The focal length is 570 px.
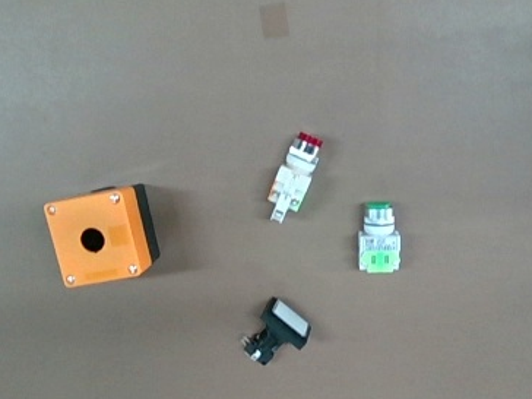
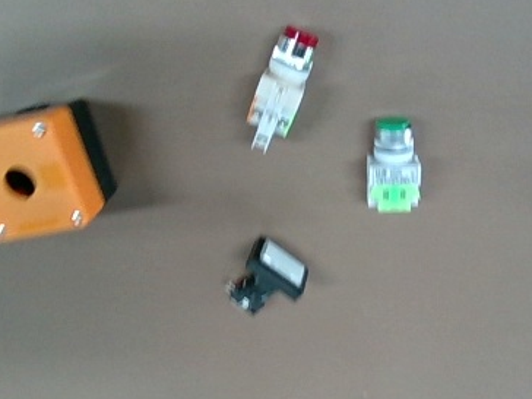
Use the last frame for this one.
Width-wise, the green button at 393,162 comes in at 4 cm.
